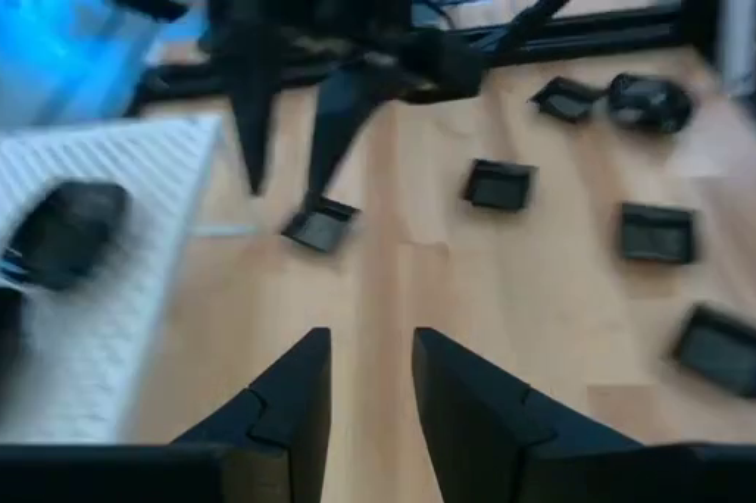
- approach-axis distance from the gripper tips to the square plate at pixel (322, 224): 14.8 inches.
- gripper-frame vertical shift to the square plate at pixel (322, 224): 2.6 inches down.
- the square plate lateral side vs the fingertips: Left.
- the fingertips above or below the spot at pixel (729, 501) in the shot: Above.
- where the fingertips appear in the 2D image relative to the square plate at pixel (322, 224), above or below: Below.
